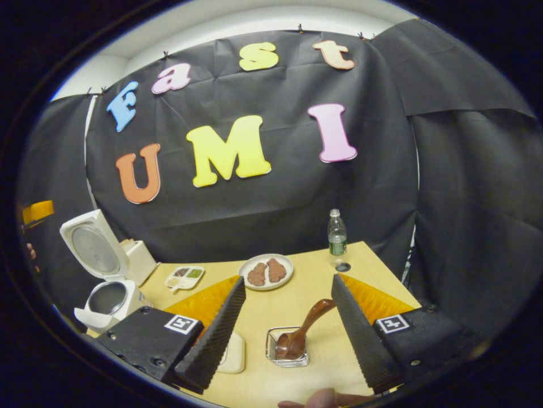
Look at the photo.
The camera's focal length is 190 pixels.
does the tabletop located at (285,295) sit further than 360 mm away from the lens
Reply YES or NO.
YES
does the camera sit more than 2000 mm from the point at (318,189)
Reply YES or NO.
NO
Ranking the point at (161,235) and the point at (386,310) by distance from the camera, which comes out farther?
point at (161,235)
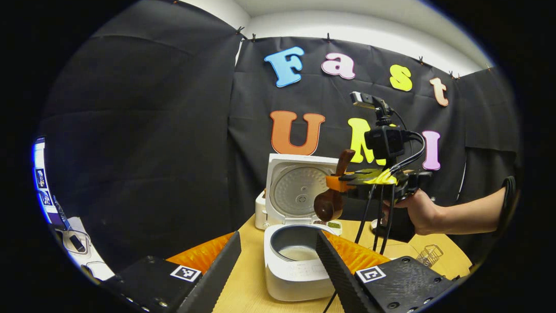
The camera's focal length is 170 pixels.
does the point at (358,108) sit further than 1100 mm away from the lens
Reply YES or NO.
NO
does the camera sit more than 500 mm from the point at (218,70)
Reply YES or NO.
YES
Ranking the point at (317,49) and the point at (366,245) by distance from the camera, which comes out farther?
point at (317,49)
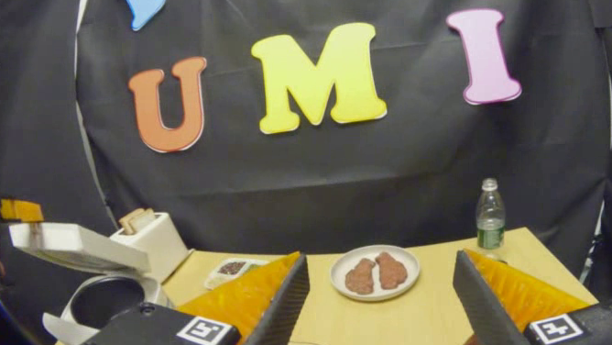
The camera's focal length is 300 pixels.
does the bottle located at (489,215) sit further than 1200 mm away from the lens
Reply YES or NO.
NO
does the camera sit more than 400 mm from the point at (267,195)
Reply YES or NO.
YES
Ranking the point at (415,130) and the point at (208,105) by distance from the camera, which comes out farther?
point at (208,105)
